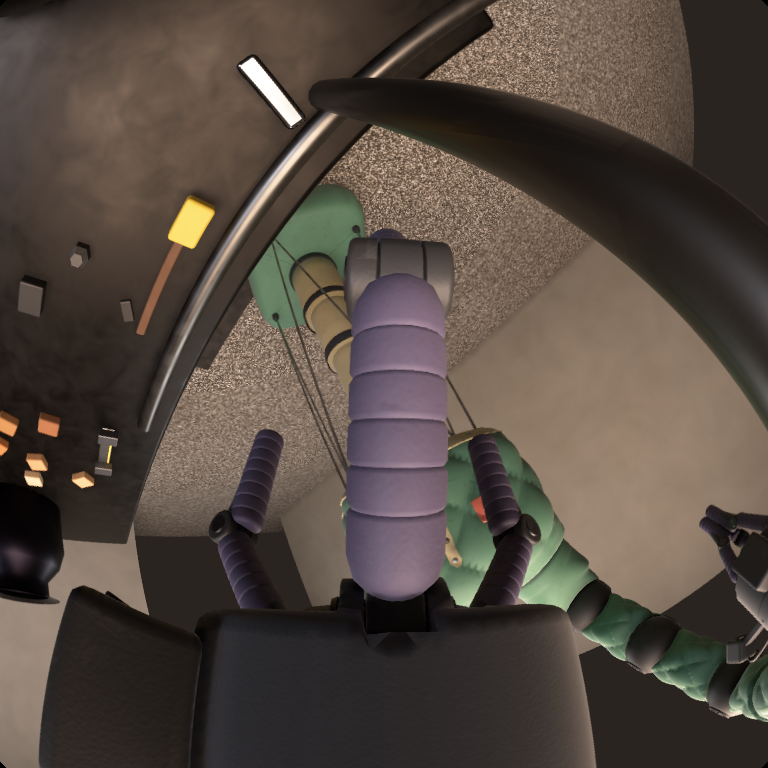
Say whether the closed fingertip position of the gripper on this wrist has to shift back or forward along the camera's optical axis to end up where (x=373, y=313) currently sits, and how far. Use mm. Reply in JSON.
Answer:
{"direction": "back", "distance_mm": 89}

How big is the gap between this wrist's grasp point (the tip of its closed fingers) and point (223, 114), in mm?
341

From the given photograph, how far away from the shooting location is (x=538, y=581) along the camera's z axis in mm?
454

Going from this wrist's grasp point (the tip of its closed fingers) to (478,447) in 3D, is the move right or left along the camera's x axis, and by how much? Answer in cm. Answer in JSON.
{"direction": "right", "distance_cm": 4.5}

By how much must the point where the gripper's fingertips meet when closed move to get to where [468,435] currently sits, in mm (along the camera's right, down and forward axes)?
(150, 87, 419)

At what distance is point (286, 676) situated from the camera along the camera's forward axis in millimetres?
26

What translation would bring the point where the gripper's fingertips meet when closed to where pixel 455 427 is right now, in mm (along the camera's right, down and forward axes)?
(523, 314, 2184)

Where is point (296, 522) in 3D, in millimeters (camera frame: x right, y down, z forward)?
(-946, 1498, 3211)

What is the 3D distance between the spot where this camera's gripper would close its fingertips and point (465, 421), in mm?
2238

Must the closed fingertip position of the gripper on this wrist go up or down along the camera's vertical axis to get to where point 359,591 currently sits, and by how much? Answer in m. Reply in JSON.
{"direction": "down", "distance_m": 0.026}

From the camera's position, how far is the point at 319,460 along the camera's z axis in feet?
8.909

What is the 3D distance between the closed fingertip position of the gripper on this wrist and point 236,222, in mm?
314

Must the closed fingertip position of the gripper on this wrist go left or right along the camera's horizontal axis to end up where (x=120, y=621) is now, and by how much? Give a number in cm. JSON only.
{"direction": "left", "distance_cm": 3.4}

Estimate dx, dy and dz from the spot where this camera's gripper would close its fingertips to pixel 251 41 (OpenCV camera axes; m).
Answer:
(-0.129, -0.341, 0.040)

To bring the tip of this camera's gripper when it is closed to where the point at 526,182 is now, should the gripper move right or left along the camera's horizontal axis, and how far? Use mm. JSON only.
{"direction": "right", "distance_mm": 50}

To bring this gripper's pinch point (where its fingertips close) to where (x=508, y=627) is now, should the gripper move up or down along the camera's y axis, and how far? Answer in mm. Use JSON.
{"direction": "down", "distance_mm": 29}

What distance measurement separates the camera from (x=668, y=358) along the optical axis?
1.440 meters

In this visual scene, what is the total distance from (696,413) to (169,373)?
2329mm

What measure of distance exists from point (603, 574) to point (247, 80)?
239.8 cm

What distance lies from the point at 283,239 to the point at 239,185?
703mm
